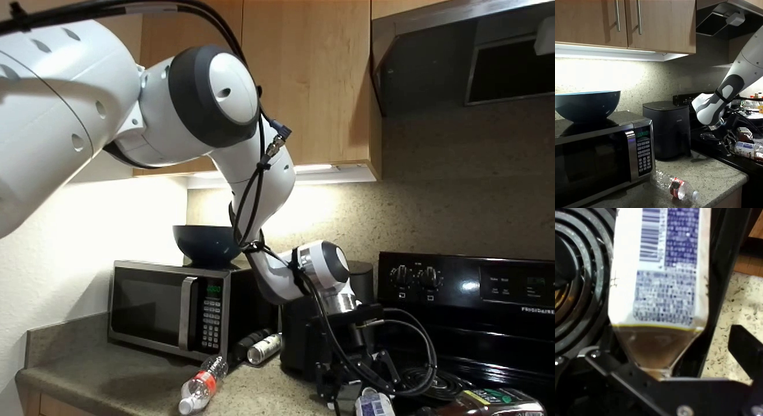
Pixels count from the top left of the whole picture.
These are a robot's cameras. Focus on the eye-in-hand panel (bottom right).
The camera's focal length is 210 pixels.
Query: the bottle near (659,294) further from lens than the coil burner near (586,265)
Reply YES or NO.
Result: NO
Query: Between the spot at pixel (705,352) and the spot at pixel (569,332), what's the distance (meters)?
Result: About 0.112 m.
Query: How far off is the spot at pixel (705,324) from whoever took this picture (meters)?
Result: Looks like 0.121 m.
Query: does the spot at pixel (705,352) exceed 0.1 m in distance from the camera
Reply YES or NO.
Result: YES
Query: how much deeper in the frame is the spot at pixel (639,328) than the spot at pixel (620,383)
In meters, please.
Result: Looks like 0.028 m.
